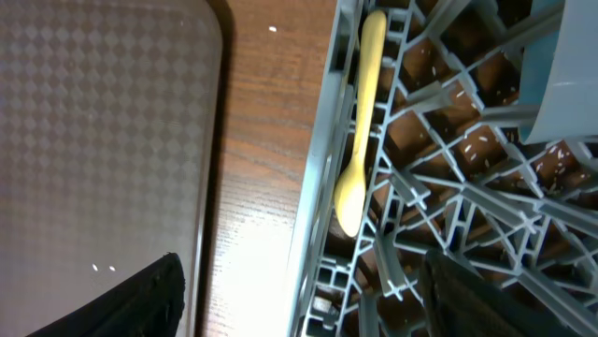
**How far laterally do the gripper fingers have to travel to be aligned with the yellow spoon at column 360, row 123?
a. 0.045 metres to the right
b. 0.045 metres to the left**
a. 0.045 metres to the right

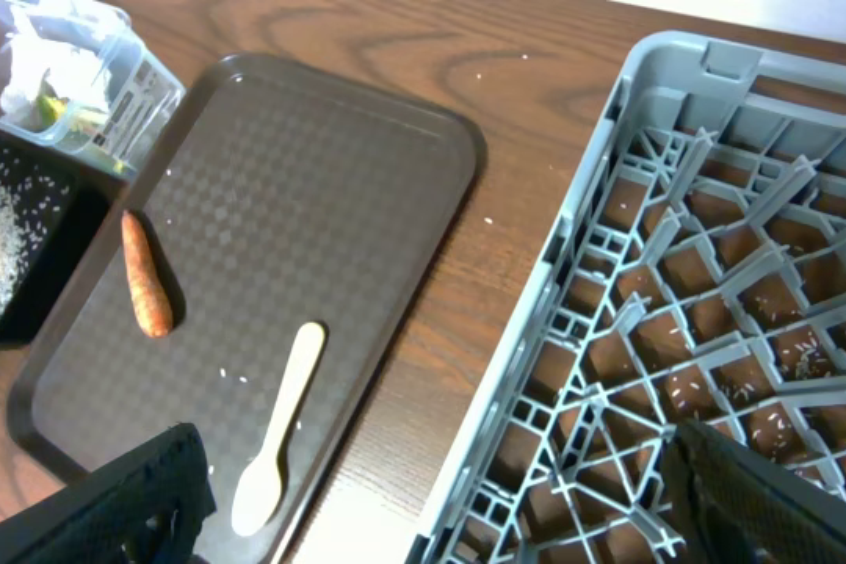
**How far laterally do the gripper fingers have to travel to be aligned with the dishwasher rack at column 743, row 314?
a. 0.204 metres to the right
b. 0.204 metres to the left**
a. 0.204 metres to the right

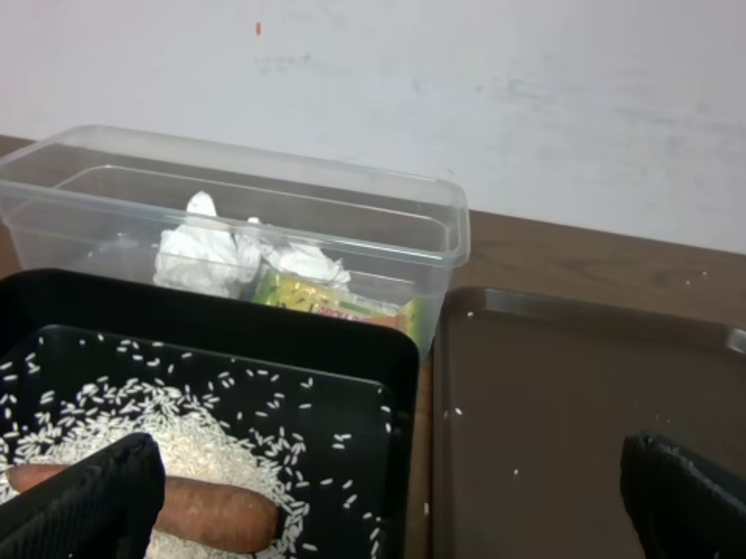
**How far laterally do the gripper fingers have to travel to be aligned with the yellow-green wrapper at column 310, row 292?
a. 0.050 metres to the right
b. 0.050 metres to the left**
b. 0.050 metres to the left

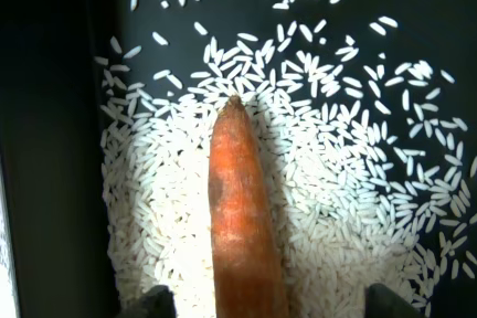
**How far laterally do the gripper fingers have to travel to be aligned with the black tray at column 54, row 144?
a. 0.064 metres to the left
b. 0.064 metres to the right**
a. 0.064 metres to the left

